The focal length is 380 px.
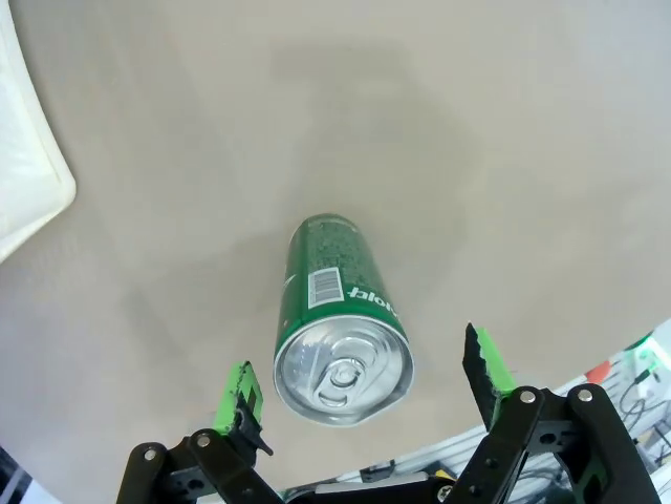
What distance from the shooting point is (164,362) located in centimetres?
28.4

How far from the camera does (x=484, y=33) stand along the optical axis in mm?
206

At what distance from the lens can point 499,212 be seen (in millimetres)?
256

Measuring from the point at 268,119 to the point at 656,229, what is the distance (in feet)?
1.161

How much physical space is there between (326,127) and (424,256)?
0.366 feet

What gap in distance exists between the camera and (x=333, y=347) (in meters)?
0.128

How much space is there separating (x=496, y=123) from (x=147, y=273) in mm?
269

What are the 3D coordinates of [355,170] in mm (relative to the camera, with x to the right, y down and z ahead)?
(9, -63, 238)

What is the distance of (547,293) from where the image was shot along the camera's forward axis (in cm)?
28.6

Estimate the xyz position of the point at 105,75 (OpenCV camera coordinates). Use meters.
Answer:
(-0.160, -0.130, 0.197)

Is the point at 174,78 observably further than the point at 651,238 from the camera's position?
No

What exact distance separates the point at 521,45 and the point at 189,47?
22.1 cm

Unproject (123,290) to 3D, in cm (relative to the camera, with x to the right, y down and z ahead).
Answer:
(-16.8, 1.7, 25.7)

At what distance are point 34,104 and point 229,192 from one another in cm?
16.8

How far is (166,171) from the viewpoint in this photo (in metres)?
0.227

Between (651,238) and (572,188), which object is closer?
(572,188)

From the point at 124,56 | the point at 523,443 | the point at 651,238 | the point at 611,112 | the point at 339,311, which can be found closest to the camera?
the point at 523,443

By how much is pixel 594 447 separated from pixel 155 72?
284 mm

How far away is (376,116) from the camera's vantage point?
225 millimetres

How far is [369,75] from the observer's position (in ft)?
0.705

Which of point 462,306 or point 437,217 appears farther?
point 462,306

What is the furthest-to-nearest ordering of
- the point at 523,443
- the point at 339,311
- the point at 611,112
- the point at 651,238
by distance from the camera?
1. the point at 651,238
2. the point at 611,112
3. the point at 339,311
4. the point at 523,443

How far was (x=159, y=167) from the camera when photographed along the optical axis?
0.226 m
